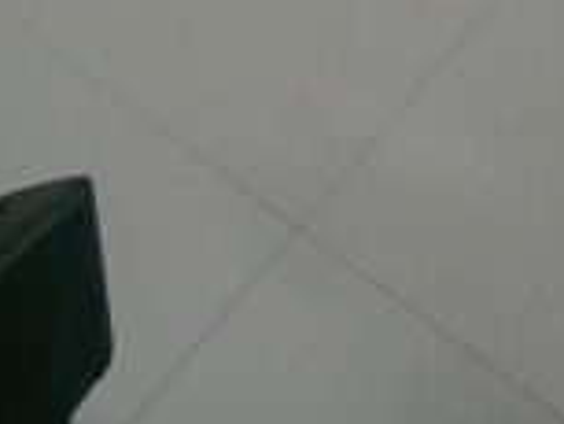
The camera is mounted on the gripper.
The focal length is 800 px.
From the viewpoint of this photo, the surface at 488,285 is 181 mm away.
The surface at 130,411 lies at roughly 193 mm from the camera.
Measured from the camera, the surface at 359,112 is 208 mm away.
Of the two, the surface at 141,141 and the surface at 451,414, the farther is the surface at 141,141.
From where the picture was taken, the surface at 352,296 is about 189 mm away.
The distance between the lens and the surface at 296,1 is 229 mm.
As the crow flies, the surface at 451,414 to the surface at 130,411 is 73 mm.
